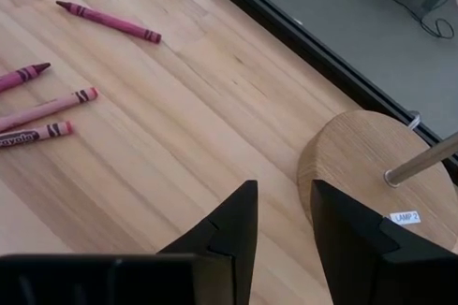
Work out how far the gripper fingertips are from the pink crayon at column 15, row 137. (in millimetres)
=> 191 millimeters.
